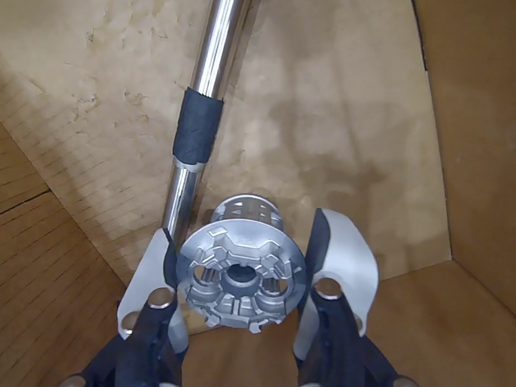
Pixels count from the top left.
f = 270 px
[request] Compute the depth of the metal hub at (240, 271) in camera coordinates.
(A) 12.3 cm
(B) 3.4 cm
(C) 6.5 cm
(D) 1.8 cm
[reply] A
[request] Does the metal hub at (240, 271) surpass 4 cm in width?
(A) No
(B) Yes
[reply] B
